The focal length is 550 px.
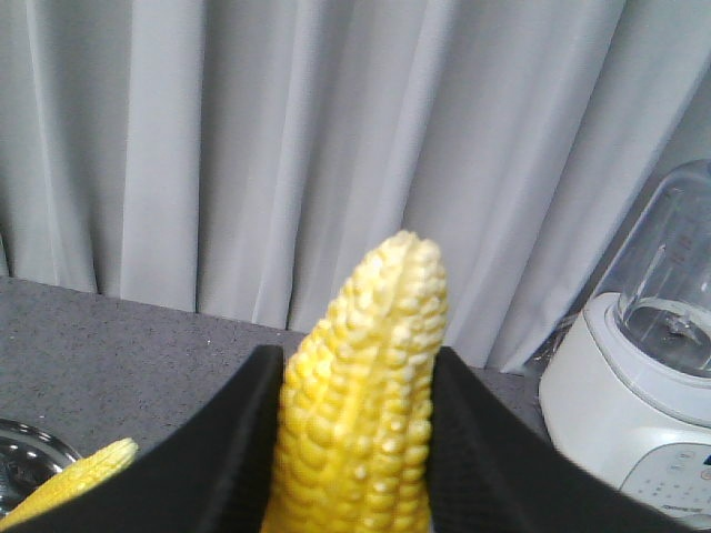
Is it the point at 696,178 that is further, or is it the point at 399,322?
the point at 696,178

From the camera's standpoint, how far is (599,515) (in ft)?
0.204

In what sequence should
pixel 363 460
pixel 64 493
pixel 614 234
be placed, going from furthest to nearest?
pixel 614 234
pixel 64 493
pixel 363 460

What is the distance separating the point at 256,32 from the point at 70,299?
38.9cm

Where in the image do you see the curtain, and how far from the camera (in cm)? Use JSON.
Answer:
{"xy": [167, 134], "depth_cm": 60.1}

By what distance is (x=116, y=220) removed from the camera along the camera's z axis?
0.673 metres

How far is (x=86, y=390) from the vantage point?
22.44 inches

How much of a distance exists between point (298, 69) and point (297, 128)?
6.1 cm

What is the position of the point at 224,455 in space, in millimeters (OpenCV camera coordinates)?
(-18, 28, 75)

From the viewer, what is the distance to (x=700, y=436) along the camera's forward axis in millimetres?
523

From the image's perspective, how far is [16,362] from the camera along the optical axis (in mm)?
580

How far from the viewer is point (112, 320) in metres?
0.658

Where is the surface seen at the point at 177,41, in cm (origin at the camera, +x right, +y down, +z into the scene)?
(-17.5, -20.6, 54.7)

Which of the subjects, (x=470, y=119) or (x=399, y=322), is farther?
(x=470, y=119)

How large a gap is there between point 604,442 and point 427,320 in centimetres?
52.4

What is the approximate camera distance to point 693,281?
59.1 centimetres

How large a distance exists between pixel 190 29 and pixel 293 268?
12.00 inches

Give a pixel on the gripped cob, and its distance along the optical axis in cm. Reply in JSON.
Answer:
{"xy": [361, 356], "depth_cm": 10.2}

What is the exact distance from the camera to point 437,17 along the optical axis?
52.5cm
